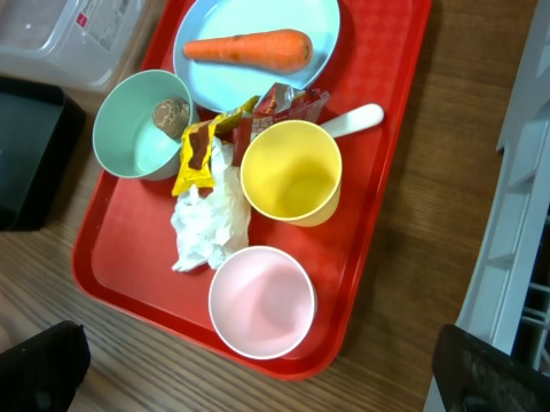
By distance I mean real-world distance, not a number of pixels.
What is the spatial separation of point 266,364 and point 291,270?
8.5cm

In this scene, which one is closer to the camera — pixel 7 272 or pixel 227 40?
pixel 227 40

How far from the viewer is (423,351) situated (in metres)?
0.299

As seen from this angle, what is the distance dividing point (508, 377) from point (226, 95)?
378mm

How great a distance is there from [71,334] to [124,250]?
1.077 ft

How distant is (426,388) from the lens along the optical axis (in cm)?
29.3

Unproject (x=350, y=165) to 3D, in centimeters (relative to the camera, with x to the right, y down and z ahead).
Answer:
(6.9, -3.8, 34.8)

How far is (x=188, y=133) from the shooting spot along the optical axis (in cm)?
33.1

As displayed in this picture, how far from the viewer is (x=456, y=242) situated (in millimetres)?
312

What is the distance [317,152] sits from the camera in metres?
0.302

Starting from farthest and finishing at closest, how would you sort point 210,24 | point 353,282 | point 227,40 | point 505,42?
point 210,24 → point 227,40 → point 505,42 → point 353,282

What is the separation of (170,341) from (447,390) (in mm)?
317

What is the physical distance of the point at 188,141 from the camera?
0.329 metres

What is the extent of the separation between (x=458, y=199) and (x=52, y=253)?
1.424 ft

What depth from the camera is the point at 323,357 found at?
304 mm

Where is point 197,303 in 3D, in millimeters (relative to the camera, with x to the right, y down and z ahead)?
(-75, 95, 356)

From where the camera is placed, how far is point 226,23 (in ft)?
1.396

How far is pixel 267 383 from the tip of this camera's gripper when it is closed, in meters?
0.260

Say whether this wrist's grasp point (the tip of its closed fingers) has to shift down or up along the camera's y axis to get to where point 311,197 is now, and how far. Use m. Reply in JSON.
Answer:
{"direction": "up", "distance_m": 0.043}

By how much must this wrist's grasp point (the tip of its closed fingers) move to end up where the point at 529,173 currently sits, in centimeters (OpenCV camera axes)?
(15.8, -5.4, 13.4)

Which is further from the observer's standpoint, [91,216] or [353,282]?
[91,216]

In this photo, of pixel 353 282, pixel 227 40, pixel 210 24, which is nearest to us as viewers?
pixel 353 282

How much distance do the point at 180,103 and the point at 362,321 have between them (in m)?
0.283

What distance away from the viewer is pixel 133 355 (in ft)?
1.199

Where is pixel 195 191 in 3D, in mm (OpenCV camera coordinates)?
(-68, -12, 313)

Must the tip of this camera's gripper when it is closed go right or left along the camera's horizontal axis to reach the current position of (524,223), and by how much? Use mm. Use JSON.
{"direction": "right", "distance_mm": 143}

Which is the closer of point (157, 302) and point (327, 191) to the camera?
point (327, 191)
